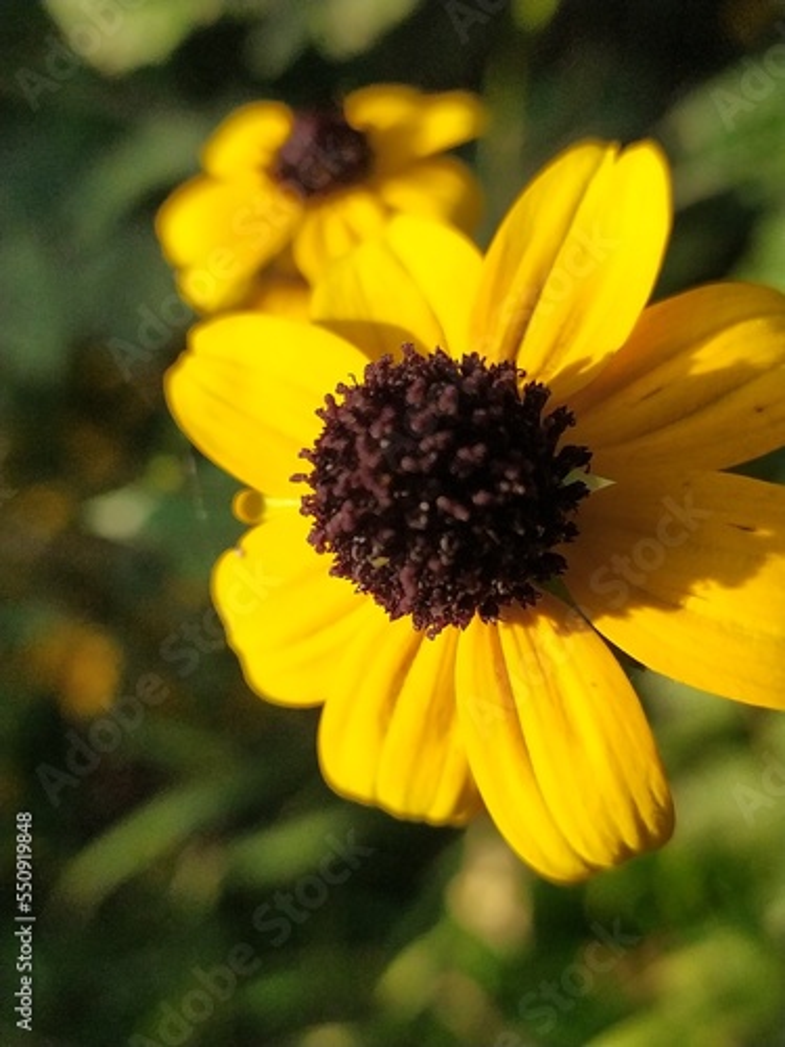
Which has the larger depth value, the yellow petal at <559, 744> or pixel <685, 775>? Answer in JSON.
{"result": "pixel <685, 775>"}

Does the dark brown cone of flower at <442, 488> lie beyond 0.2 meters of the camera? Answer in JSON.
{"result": false}

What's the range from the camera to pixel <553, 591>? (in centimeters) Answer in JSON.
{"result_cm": 8.8}

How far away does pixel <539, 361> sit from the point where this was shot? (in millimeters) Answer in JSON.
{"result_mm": 88}

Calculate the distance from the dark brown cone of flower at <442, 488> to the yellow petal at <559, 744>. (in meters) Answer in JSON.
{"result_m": 0.013}

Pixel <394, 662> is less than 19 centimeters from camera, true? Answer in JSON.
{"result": true}

